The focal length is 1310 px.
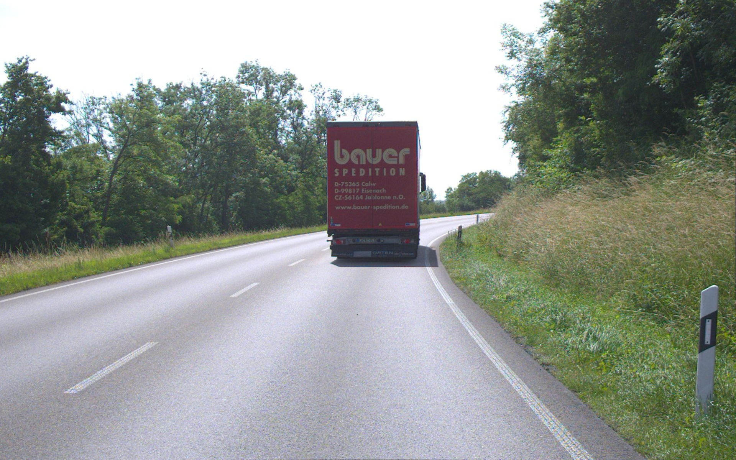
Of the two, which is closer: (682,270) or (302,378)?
(302,378)

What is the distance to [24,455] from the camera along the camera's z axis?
816cm

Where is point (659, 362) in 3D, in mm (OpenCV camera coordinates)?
(2768, 1283, 12376)

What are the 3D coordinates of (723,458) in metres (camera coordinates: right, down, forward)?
(2.21, 1.43, 8.10)

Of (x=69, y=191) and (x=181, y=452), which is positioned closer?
(x=181, y=452)

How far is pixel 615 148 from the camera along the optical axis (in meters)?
39.7

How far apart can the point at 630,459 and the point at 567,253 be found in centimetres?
1728

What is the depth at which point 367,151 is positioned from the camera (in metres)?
35.9

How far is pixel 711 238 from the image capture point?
17.5m

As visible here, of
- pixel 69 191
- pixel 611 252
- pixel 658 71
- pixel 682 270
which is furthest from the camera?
pixel 69 191

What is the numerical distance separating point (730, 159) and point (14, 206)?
193 feet

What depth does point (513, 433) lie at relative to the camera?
902cm

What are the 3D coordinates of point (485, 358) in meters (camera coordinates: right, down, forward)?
(1.22, 1.35, 13.46)

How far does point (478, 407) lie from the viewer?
401 inches

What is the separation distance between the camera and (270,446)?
854 centimetres

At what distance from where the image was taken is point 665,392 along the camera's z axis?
10083mm

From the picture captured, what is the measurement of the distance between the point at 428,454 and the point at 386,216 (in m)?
27.8

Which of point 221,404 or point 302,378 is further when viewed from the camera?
point 302,378

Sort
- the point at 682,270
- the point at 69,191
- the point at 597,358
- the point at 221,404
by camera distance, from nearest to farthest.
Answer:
the point at 221,404, the point at 597,358, the point at 682,270, the point at 69,191

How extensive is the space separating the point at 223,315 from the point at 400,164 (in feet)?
57.3

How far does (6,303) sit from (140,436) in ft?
45.6

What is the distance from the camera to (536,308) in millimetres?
18131

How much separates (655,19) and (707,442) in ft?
81.3
